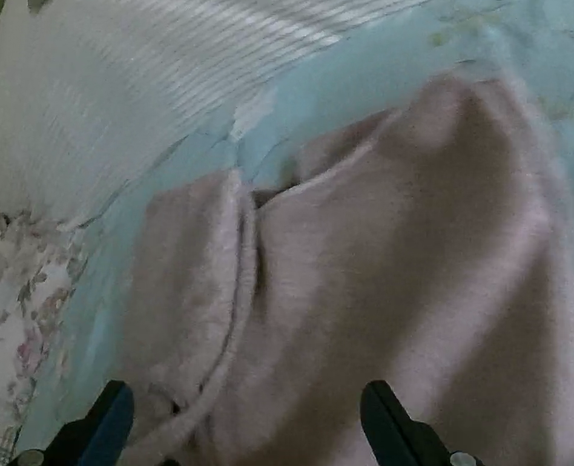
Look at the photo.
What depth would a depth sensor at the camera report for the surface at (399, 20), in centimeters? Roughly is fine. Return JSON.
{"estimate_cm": 31}
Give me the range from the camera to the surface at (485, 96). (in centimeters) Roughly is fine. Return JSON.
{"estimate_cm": 17}
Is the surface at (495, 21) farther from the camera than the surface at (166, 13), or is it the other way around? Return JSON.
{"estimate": "surface at (166, 13)"}
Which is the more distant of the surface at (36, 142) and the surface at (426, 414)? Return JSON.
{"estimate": "surface at (36, 142)"}
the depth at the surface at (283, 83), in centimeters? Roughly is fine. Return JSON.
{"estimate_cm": 39}
